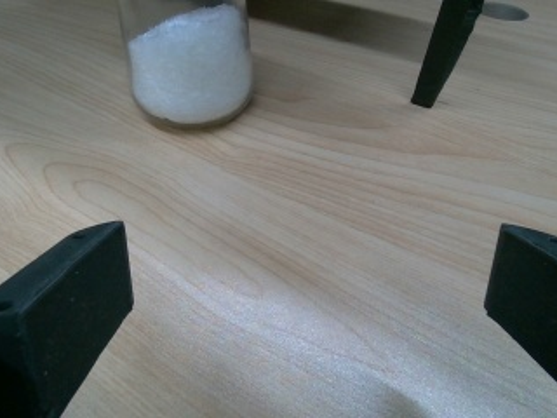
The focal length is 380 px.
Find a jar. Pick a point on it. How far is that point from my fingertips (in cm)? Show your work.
Where the fingertips would meet: at (304, 230), depth ≈ 11.2 cm
Jar: at (187, 35), depth ≈ 15.2 cm
Ahead = object depth - fingertip depth = 15.2 - 11.2 = 4.0 cm
Right of the fingertips ≈ -4.4 cm
Down from the fingertips ≈ -7.6 cm
Straight-line distance = sqrt(ahead^2 + right^2 + down^2) = sqrt(4.0^2 + (-4.4)^2 + (-7.6)^2) = 9.6 cm
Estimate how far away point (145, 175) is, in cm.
16.1
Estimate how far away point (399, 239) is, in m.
0.142
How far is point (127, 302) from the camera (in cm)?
8.7
